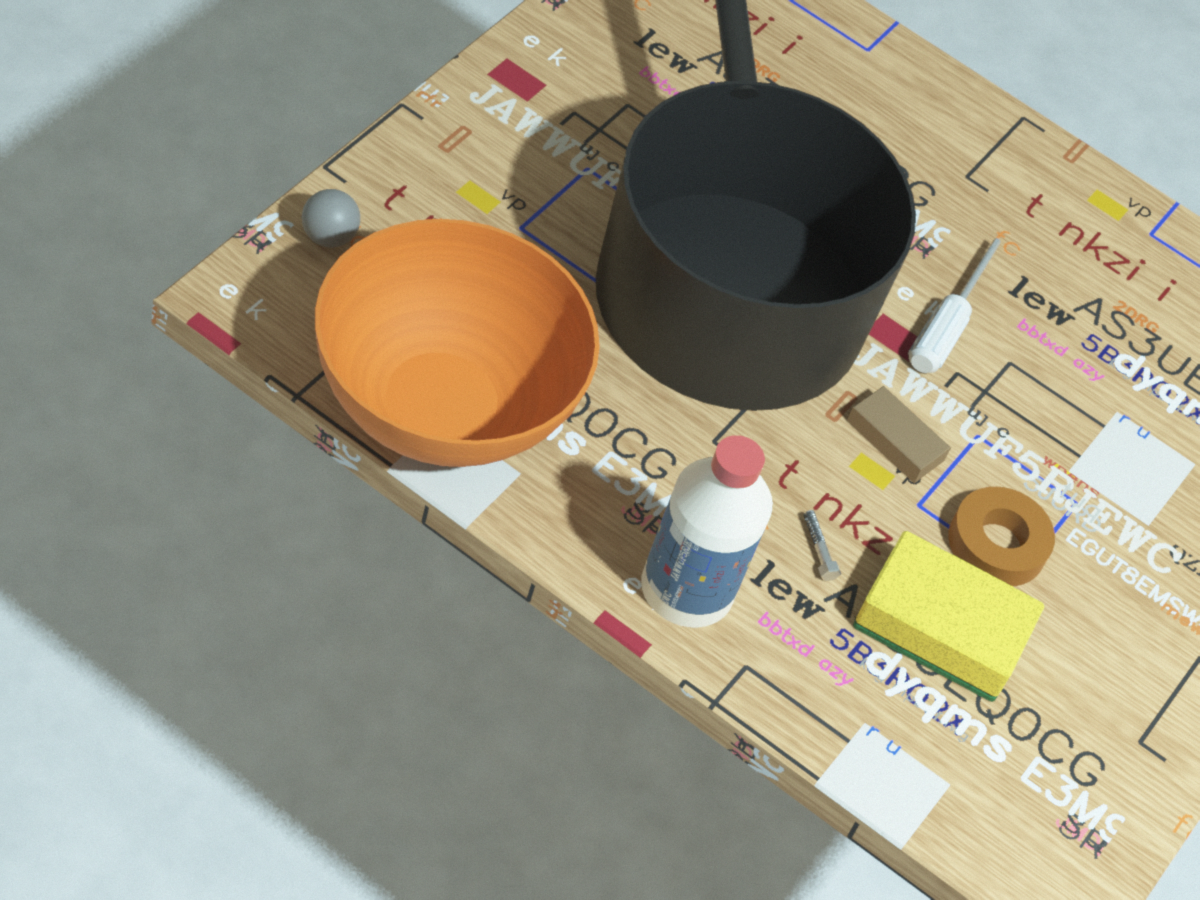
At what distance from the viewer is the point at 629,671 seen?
161.6 centimetres

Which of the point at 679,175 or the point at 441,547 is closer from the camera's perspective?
the point at 679,175

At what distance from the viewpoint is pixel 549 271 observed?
5.504 ft

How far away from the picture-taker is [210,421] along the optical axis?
2.381 metres

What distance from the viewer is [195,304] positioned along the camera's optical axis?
5.556 feet

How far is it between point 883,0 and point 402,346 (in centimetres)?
136.3

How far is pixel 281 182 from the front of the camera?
2.571 meters

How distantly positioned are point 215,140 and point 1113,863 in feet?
4.461

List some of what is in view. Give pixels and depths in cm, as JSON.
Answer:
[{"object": "bottle", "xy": [708, 535], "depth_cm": 153.8}]

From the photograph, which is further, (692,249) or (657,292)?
(692,249)

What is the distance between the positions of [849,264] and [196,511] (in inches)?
30.15

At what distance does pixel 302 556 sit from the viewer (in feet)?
7.589

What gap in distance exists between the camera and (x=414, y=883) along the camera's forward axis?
2.143 metres

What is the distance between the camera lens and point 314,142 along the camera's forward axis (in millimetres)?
2611

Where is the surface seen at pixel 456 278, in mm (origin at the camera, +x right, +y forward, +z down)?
(-96, 1702, -114)

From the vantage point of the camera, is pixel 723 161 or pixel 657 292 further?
pixel 723 161

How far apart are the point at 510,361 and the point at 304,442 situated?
2.367ft

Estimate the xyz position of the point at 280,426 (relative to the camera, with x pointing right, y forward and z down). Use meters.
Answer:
(-0.300, 2.393, -0.022)
